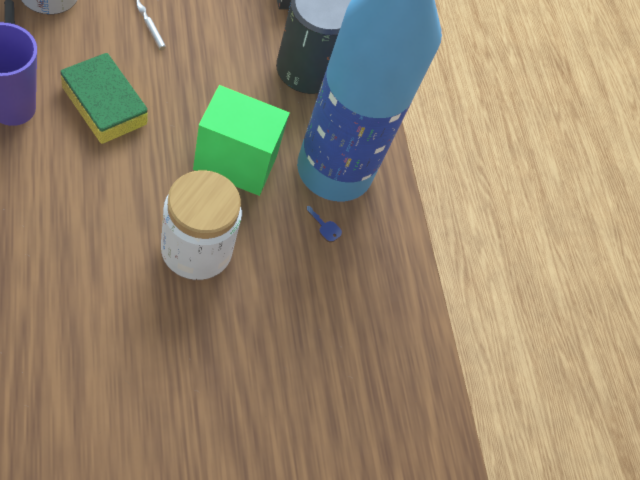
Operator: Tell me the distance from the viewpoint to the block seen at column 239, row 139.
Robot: ~80.8 centimeters
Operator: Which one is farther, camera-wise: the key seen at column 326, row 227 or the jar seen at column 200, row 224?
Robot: the key
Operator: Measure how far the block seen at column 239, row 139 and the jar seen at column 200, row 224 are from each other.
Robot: ~11.6 centimeters
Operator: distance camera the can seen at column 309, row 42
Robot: ~87.9 centimeters
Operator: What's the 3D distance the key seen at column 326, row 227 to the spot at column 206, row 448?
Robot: ~26.6 centimeters
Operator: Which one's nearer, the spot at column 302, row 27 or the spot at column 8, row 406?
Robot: the spot at column 8, row 406
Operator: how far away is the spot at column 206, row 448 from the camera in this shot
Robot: ~74.3 centimeters
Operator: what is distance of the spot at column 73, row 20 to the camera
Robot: ~93.7 centimeters
